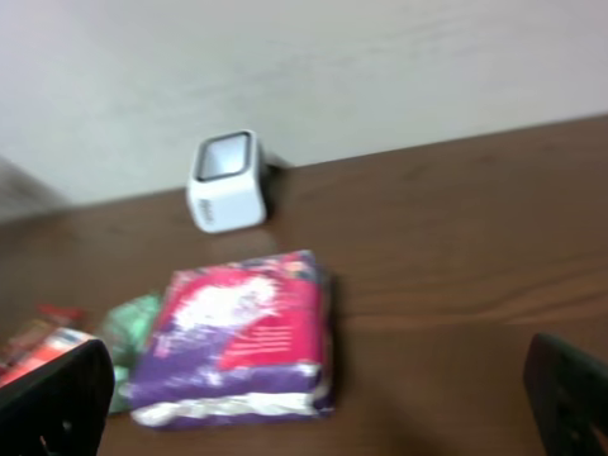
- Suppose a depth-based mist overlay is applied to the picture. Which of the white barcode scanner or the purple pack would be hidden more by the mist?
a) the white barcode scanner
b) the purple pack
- a)
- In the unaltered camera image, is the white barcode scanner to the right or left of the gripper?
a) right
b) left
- b)
